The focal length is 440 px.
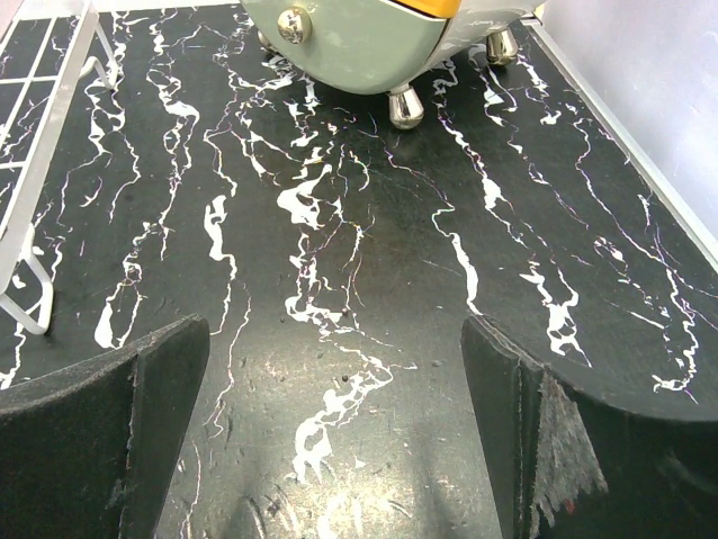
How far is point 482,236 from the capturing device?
0.270m

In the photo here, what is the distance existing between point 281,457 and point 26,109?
1.091ft

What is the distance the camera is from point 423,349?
225mm

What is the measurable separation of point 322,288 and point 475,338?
12.4 cm

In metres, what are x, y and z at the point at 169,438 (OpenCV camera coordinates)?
(-0.050, 0.045, 0.116)

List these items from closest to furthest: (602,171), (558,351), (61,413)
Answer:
(61,413) < (558,351) < (602,171)

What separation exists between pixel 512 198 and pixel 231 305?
189 millimetres

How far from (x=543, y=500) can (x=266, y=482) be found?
13.2 centimetres

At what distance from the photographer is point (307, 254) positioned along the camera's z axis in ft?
0.849

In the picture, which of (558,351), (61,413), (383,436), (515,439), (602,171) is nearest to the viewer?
(61,413)

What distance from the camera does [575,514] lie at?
78 millimetres

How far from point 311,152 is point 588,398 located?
269 millimetres

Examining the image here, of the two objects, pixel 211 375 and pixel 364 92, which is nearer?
pixel 211 375

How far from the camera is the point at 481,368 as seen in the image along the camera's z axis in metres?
0.130

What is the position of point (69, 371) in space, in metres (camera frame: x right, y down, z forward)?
(-0.061, 0.021, 0.092)

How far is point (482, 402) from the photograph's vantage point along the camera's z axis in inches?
5.06

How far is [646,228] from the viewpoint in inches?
10.91

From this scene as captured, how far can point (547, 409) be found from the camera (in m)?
0.088

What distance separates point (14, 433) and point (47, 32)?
1.506 feet

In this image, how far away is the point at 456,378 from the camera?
0.216 metres

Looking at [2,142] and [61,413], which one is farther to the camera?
[2,142]

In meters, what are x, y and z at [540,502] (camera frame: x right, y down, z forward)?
(0.038, 0.048, 0.091)

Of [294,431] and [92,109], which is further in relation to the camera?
[92,109]
